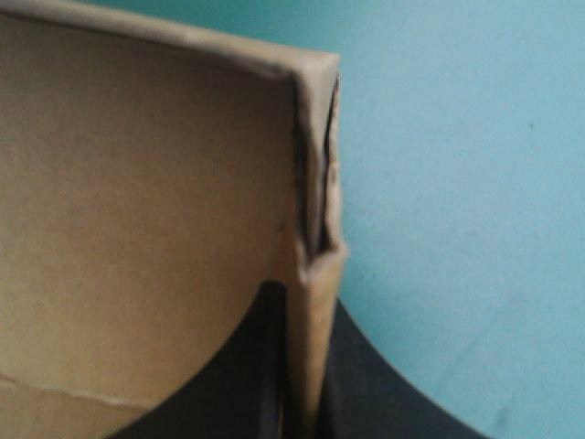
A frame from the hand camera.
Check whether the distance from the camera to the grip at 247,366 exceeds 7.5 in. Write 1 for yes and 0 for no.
0
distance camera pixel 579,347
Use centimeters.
21.6 cm
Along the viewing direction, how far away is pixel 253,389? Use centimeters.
7.2 cm
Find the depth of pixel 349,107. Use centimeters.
23.7 cm
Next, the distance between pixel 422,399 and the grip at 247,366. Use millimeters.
30 mm
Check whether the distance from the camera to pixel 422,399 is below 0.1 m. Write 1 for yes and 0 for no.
1
